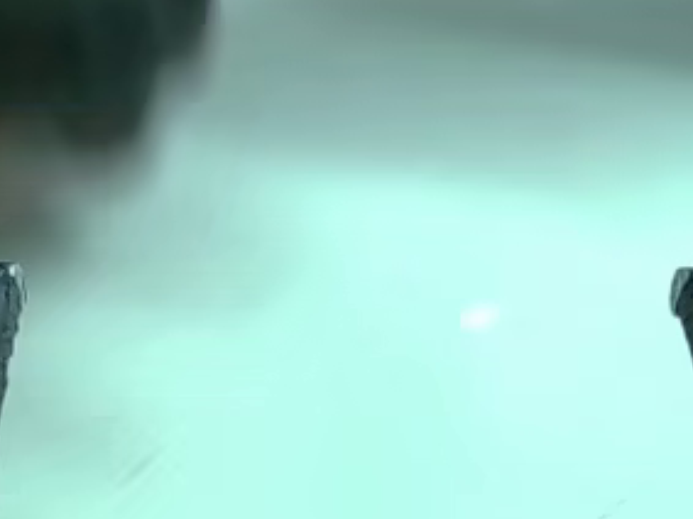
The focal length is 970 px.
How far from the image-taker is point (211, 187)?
0.640 ft

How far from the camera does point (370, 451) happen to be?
162 mm

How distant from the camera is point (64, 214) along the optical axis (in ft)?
0.63

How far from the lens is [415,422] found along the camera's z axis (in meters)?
0.17
